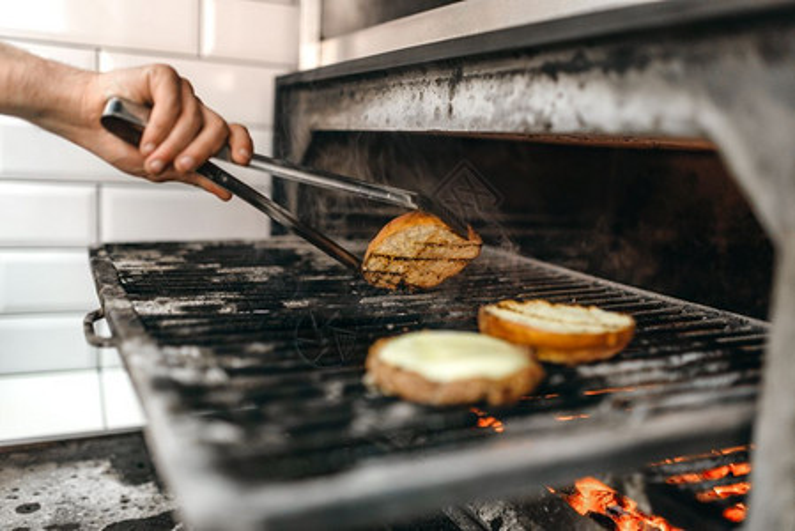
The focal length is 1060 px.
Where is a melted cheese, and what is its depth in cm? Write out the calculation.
Pixel: (454, 356)
Edge pixels: (379, 351), (528, 360)
Span in the image = sqrt((528 - 379)^2 + (360 - 351)^2) = 149 px
True span: about 9.0 cm
Distance from the camera = focal length * true span / span in the image = 1060 * 9.0 / 149 = 64.0 cm
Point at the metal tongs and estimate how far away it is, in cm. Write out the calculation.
Pixel: (413, 200)
Edge pixels: (101, 119), (466, 232)
Span in the image = sqrt((466 - 101)^2 + (232 - 119)^2) = 382 px
True span: about 28.5 cm
Distance from the camera = focal length * true span / span in the image = 1060 * 28.5 / 382 = 79.1 cm
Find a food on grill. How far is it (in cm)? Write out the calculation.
Pixel: (452, 369)
Edge pixels: (367, 363), (542, 372)
Span in the image = sqrt((542 - 367)^2 + (372 - 363)^2) = 175 px
True span: about 10.4 cm
Distance from the camera = focal length * true span / span in the image = 1060 * 10.4 / 175 = 63.0 cm
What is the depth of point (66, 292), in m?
1.170
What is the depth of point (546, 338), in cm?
68.5
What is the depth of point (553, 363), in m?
0.689
